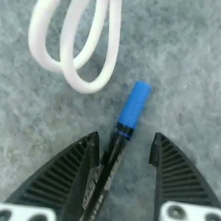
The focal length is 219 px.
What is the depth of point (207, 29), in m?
0.138
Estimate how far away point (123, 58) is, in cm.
13.4
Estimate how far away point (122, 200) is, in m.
0.124
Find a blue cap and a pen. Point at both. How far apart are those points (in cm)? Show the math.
Blue cap: pixel (133, 105), depth: about 12.4 cm
Pen: pixel (113, 157), depth: about 12.1 cm
Gap across the image: about 3.1 cm
Depth gap = 12.4 - 12.1 = 0.3 cm
Total distance = sqrt(gap across the image^2 + depth gap^2) = sqrt(3.1^2 + 0.3^2) = 3.1 cm
